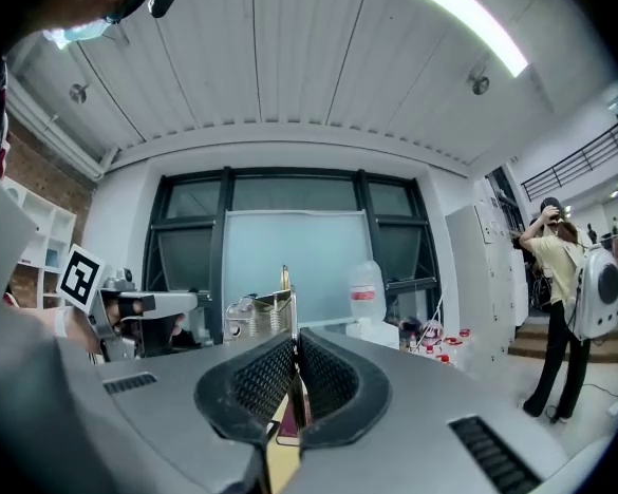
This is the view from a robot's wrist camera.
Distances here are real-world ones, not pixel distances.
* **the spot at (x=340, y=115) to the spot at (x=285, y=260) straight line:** 5 ft.
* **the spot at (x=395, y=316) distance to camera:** 6 ft.
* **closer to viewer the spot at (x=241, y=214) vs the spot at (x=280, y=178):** The spot at (x=241, y=214).
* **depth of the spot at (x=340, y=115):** 5 ft.
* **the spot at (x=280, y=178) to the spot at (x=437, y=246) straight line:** 7 ft.
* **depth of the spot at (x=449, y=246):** 5 ft.
